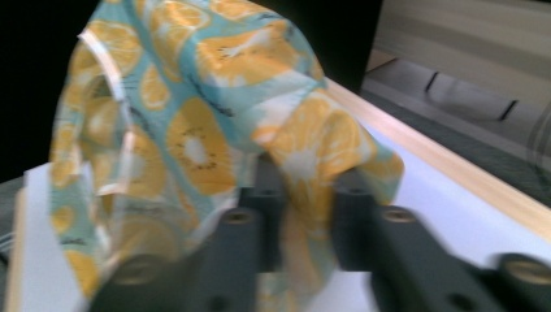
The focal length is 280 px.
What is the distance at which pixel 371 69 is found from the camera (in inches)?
75.75

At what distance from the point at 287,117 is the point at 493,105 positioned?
1881mm

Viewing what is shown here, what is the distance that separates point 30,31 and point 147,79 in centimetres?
106.7

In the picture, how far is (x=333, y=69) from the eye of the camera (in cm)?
127.4

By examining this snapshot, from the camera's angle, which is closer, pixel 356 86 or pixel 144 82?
pixel 144 82

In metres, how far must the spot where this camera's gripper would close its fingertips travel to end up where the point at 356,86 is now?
1.368

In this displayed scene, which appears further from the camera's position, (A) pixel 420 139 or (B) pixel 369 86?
(B) pixel 369 86

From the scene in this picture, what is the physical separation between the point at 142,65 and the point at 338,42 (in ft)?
3.864

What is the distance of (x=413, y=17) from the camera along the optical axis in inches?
52.90

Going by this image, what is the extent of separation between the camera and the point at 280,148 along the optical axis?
0.095 meters

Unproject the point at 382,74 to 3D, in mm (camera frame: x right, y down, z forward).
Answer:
(710, -532, 1861)

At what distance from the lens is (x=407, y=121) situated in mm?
1500

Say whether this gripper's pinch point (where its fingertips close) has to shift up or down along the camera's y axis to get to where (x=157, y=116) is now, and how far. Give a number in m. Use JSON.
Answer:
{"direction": "up", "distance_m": 0.026}

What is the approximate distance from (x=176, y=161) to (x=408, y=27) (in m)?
1.572

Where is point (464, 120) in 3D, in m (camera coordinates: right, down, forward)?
(0.991, -0.184, 1.467)

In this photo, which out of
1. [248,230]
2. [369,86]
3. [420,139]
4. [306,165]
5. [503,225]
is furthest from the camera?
[369,86]

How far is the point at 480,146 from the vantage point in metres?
1.322

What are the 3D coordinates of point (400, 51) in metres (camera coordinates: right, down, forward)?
(0.661, -0.547, 1.477)

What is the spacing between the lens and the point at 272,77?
0.340ft

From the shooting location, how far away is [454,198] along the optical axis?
0.351m

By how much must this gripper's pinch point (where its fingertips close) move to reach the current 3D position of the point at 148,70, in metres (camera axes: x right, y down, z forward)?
(-0.073, -0.050, 0.031)

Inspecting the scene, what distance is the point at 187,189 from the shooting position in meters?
0.137

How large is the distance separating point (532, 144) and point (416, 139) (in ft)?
4.169

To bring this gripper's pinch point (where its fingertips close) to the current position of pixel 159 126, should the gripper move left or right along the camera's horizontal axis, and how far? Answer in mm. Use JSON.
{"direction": "left", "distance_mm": 65}

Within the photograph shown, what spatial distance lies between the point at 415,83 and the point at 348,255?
1940mm

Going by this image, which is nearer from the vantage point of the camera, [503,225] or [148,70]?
[148,70]

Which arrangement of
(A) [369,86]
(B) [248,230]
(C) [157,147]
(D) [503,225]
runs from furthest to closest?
(A) [369,86]
(D) [503,225]
(C) [157,147]
(B) [248,230]
